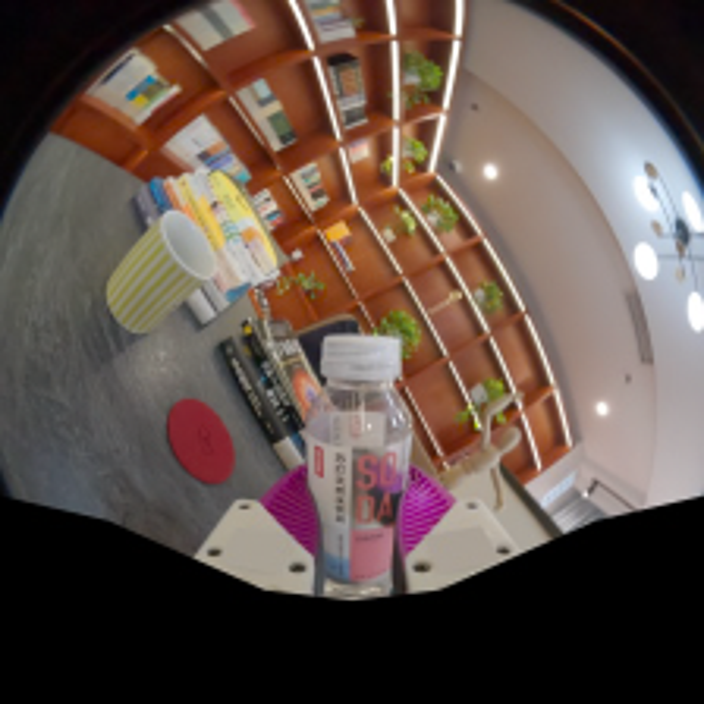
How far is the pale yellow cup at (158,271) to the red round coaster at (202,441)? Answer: Best guess: 16 centimeters.
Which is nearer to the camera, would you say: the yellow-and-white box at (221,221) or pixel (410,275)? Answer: Looks like the yellow-and-white box at (221,221).
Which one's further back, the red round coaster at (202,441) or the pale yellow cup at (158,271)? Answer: That would be the red round coaster.
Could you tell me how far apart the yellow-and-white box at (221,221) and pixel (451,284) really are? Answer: It's about 234 centimeters.
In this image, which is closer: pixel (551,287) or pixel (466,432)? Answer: Pretty sure it's pixel (551,287).
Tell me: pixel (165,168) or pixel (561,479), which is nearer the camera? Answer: Pixel (165,168) sits closer.
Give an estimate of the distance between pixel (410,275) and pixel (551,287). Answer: That's roughly 126 centimeters.
